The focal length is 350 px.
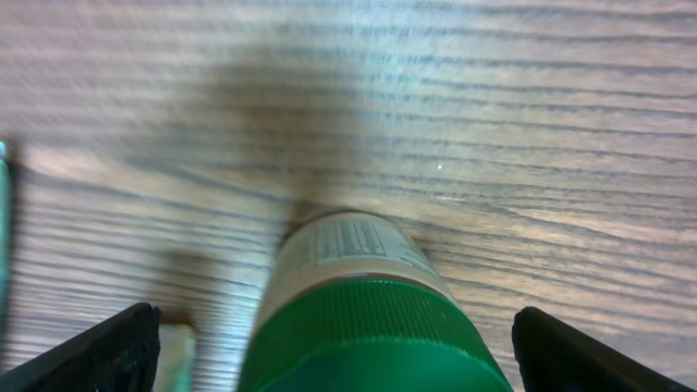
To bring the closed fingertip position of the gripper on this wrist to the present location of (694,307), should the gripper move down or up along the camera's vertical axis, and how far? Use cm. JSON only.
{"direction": "down", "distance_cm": 2.0}

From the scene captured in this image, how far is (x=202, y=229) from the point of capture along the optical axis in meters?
0.144

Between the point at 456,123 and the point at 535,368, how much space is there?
90 mm

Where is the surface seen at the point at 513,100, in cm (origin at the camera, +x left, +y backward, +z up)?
(-6.7, -14.0, 3.7)

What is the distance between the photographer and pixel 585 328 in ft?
0.553

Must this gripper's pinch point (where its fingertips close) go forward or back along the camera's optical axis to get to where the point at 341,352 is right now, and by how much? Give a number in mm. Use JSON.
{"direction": "back", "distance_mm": 31}

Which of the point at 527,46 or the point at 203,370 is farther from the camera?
the point at 203,370

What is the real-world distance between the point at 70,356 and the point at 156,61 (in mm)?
102

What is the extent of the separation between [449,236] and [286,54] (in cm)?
9.9

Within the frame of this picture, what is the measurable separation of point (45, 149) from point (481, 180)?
0.564 feet

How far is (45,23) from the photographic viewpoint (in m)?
0.123

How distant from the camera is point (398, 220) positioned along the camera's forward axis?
5.86 inches

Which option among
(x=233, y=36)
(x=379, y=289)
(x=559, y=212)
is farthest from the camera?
(x=559, y=212)

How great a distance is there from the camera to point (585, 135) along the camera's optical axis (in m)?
0.146

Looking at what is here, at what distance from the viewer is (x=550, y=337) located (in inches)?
3.11

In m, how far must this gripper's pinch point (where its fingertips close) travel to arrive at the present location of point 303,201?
0.061

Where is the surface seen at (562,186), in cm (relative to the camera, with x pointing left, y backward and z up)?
(-9.3, -15.0, 0.3)

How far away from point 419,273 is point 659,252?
14.3 centimetres

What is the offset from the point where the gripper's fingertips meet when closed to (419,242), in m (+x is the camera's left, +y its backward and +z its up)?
(-0.032, -0.057, 0.014)

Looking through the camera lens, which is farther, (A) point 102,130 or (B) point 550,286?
(B) point 550,286

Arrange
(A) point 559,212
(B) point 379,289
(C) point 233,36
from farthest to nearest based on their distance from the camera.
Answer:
(A) point 559,212, (C) point 233,36, (B) point 379,289

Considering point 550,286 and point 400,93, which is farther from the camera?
point 550,286

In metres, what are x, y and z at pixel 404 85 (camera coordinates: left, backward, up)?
(-0.023, -0.136, 0.042)

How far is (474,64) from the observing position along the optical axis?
13.6 centimetres

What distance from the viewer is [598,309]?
167 mm

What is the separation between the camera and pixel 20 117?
0.424ft

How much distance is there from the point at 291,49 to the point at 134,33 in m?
0.056
